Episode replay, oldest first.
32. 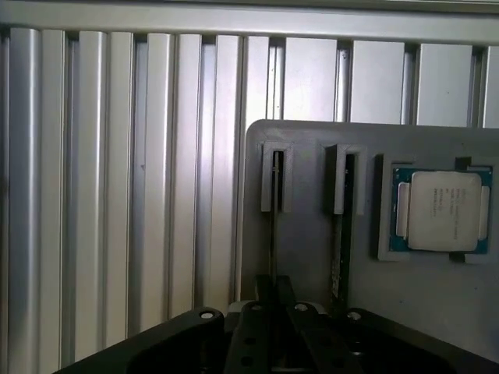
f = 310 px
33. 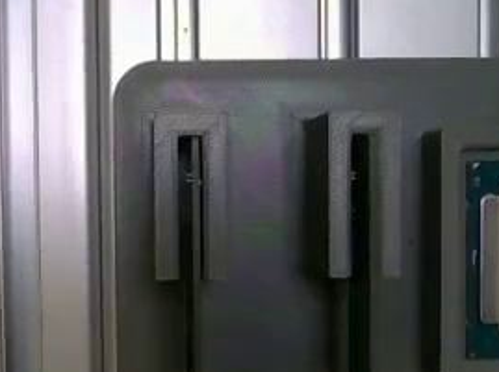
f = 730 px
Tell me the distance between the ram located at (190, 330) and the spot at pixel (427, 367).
5.8 centimetres
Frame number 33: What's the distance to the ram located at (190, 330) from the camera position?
16.8 centimetres
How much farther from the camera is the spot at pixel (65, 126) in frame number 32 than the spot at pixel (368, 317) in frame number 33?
2.7 centimetres
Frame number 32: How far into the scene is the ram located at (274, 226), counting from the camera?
16.7 centimetres
